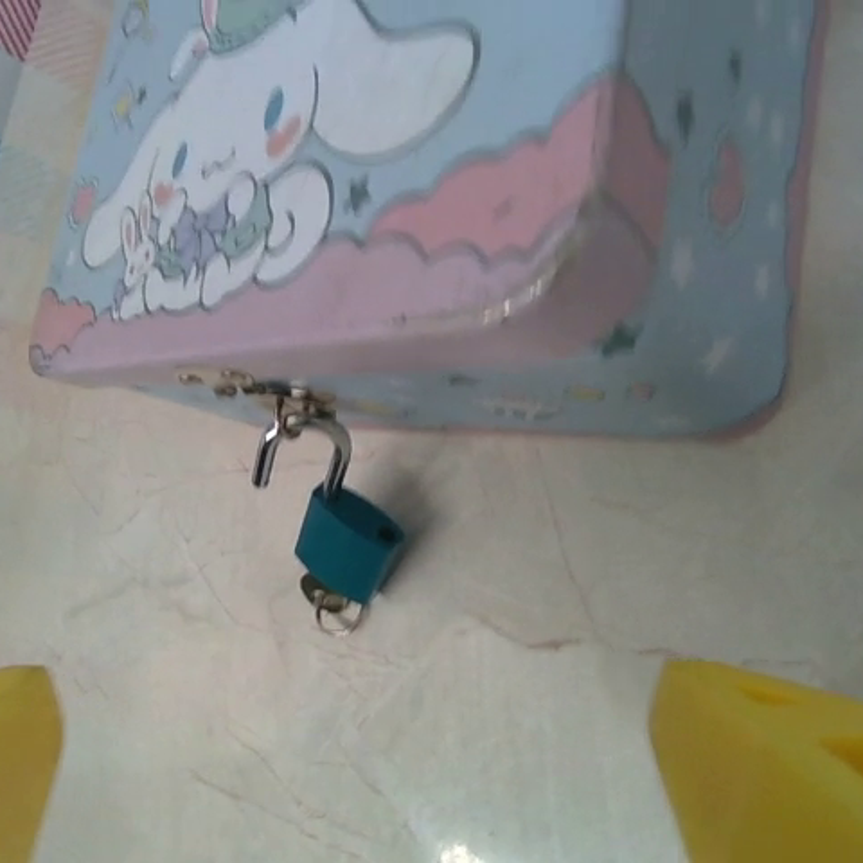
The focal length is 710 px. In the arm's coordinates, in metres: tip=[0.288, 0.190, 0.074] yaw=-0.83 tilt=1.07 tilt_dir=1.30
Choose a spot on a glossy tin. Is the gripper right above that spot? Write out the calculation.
Glossy tin: at (495, 216)
Spot straight below the gripper: (595, 702)
Gap right in the image ≈ 0.034 m, ignoring height (the point only appears left of the landing spot because of the viewpoint)
Gap up in the image ≈ 0.053 m
Image right, in the arm's axes = (cos(yaw), sin(yaw)) = (cos(-0.83), sin(-0.83)) = (0.675, -0.738)
Image up, in the arm's axes = (-sin(yaw), cos(yaw)) = (0.738, 0.675)
Move = gap right × image right + gap up × image up = 0.034 × (0.675, -0.738) + 0.053 × (0.738, 0.675) = (0.062, 0.011) m
Target = tip + move = (0.288, 0.190) + (0.062, 0.011) = (0.350, 0.201) m
Distance to move = √(0.062² + 0.011²) = 0.063 m
Lined up (within 0.02 m)? 0.063 ≥ 0.02, so no
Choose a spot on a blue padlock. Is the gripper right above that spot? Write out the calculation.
Blue padlock: at (351, 540)
Spot straight below the gripper: (595, 702)
Gap right in the image ≈ -0.046 m
Gap up in the image ≈ 0.037 m
Image right, in the arm's axes = (cos(yaw), sin(yaw)) = (cos(-0.83), sin(-0.83)) = (0.675, -0.738)
Image up, in the arm's axes = (-sin(yaw), cos(yaw)) = (0.738, 0.675)
Move = gap right × image right + gap up × image up = -0.046 × (0.675, -0.738) + 0.037 × (0.738, 0.675) = (-0.004, 0.059) m
Target = tip + move = (0.288, 0.190) + (-0.004, 0.059) = (0.284, 0.249) m
Distance to move = √((-0.004)² + 0.059²) = 0.059 m
Lined up (within 0.02 m)? 0.059 ≥ 0.02, so no
